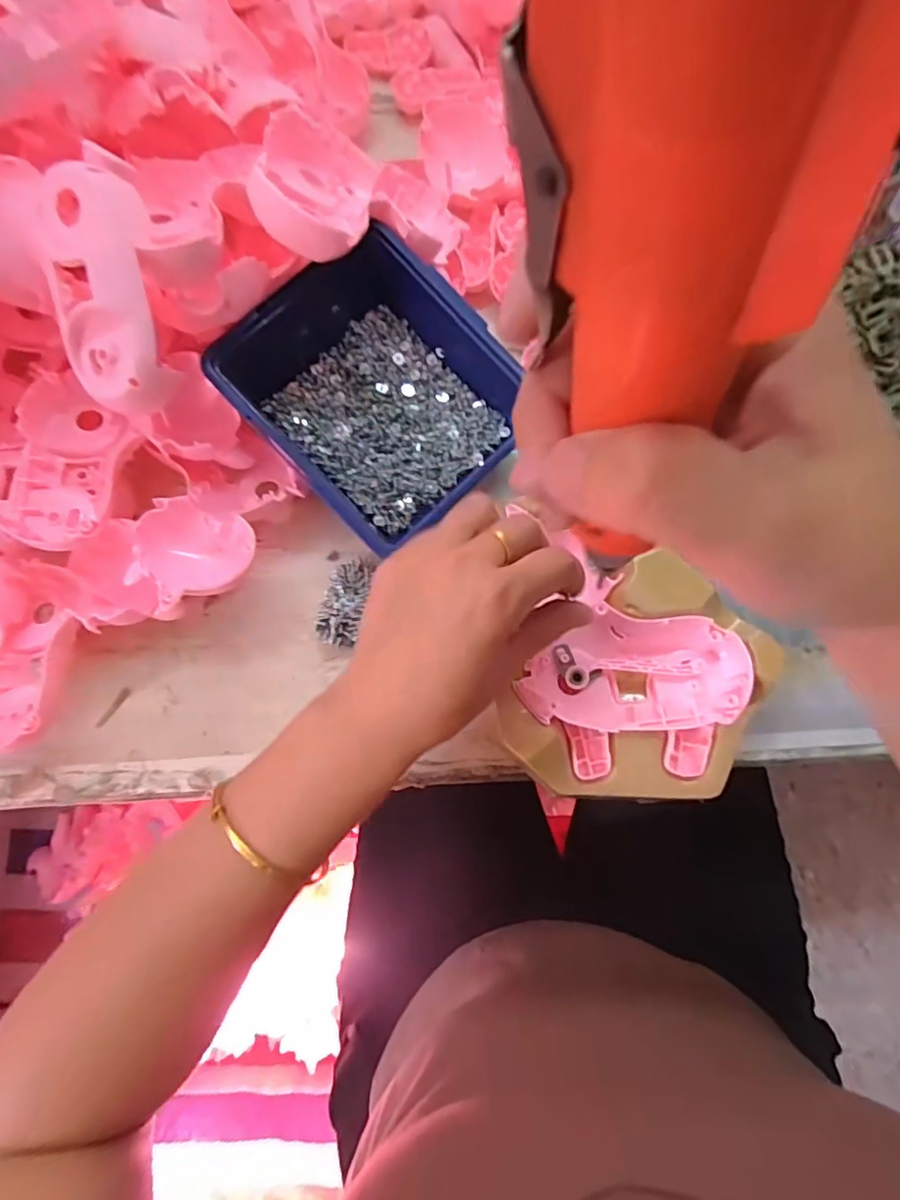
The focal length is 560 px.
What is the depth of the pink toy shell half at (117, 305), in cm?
27.4
